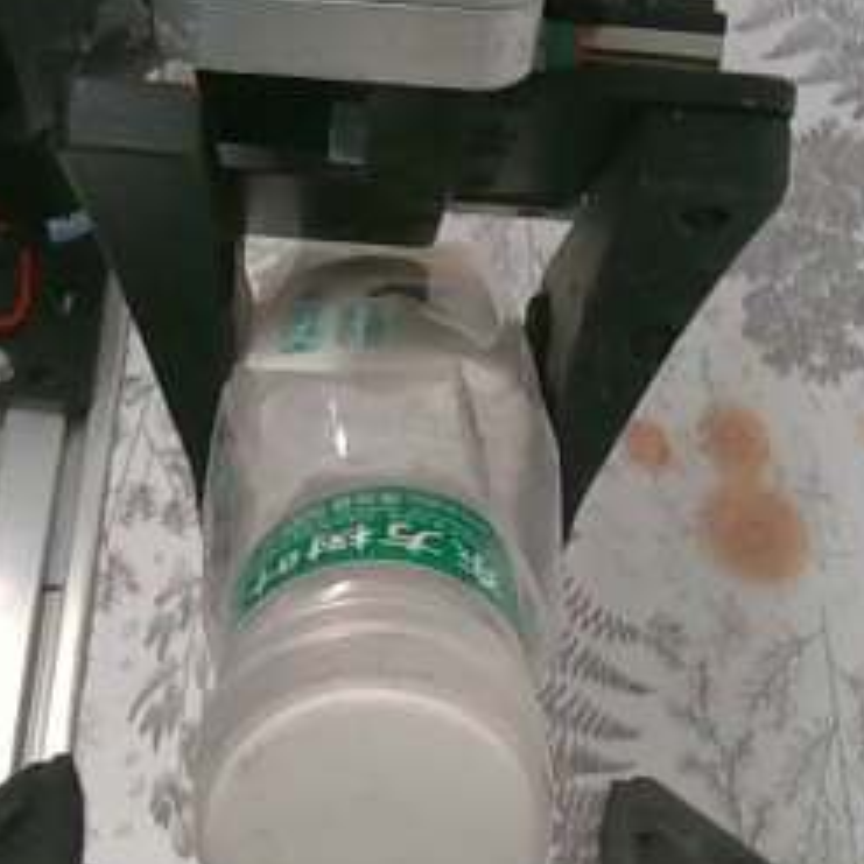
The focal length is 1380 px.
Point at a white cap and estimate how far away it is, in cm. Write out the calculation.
Position in the image: (369, 757)
Edges: (197, 807), (546, 781)
Size in the image = sqrt((546 - 197)**2 + (807 - 781)**2) = 350 px
Actual size ~ 3.8 cm
Distance = focal length * actual size / size in the image = 1380 * 3.8 / 350 = 15.0 cm
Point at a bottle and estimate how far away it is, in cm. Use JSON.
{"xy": [386, 456], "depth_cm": 19.4}
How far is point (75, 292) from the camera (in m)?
0.531
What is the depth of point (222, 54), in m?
0.145
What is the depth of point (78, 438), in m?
0.523
